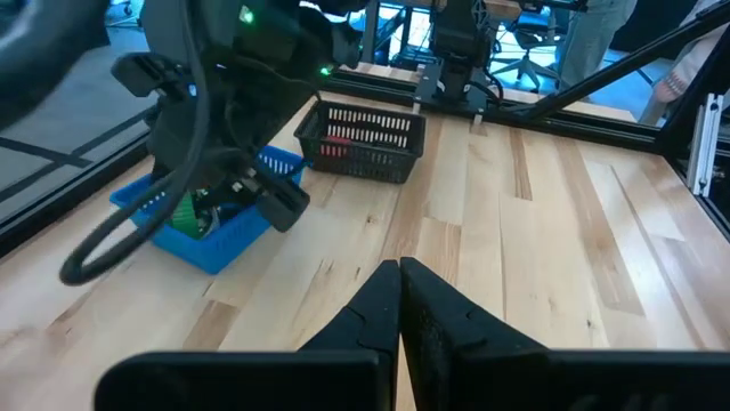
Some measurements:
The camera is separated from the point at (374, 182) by 47 centimeters.
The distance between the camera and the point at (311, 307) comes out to 32 centimeters.
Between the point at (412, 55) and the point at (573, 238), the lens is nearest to the point at (573, 238).
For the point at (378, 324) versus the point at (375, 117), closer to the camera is the point at (378, 324).
